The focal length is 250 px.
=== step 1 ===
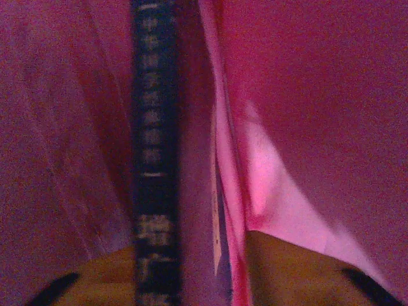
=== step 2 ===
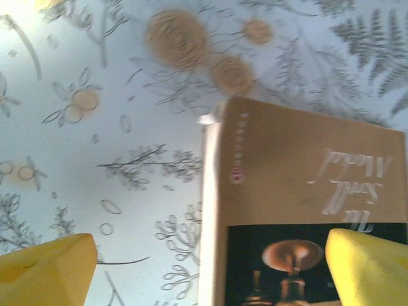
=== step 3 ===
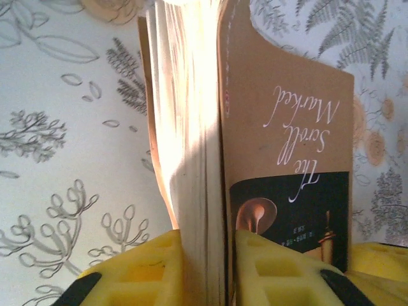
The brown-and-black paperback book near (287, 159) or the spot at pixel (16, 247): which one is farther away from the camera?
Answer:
brown-and-black paperback book near (287, 159)
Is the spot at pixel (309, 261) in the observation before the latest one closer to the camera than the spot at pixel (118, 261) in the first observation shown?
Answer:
No
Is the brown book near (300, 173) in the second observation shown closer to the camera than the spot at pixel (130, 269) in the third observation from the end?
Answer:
No
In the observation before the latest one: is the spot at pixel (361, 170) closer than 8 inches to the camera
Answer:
Yes
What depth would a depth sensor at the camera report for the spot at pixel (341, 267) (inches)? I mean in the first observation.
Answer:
2.5
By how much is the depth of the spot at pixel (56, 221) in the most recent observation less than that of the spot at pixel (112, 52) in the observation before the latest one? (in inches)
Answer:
1.9
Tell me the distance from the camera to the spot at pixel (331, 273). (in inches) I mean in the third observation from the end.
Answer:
2.4
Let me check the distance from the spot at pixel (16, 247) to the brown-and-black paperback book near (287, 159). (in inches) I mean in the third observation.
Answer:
4.7
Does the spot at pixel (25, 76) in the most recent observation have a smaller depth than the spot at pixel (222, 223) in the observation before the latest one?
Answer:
Yes
